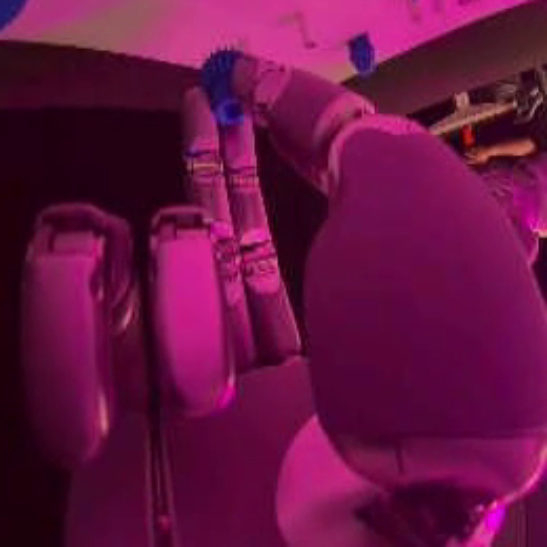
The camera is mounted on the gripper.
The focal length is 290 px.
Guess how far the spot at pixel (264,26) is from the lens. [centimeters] 15.0 cm
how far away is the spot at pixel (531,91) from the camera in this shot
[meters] 0.873 m
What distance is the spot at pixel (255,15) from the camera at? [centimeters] 13.7 cm
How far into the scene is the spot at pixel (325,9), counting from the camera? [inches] 5.7 in
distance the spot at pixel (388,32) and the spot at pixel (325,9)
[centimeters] 8.1 cm
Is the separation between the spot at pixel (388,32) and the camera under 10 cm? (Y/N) N
